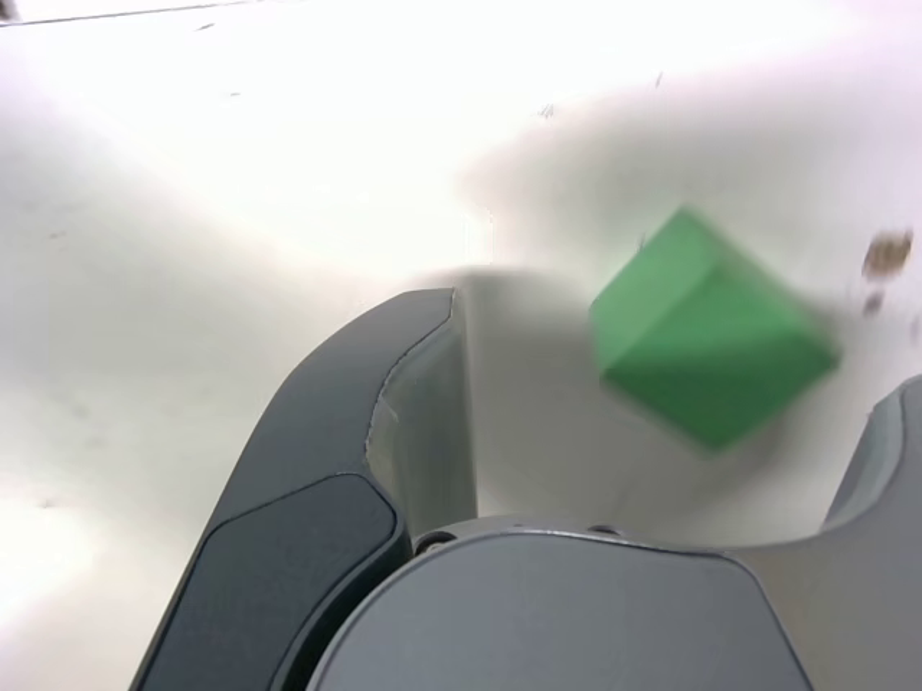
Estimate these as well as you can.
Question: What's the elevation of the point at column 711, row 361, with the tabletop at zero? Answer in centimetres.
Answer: It's 3.7 cm up.

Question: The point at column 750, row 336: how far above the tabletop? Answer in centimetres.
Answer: It's 3.7 cm up.

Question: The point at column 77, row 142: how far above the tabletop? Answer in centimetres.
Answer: Its height is 0.0 cm.

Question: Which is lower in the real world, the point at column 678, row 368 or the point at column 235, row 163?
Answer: It's the point at column 235, row 163.

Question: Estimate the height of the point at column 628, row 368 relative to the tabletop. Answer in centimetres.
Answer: It's 3.7 cm up.

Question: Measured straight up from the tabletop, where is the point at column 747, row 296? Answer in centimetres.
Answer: Its height is 3.7 cm.

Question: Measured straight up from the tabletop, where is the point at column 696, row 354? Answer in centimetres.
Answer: It's 3.7 cm up.

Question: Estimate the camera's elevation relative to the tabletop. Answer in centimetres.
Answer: It's 15.5 cm up.

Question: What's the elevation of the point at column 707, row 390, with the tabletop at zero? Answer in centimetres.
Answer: It's 3.7 cm up.

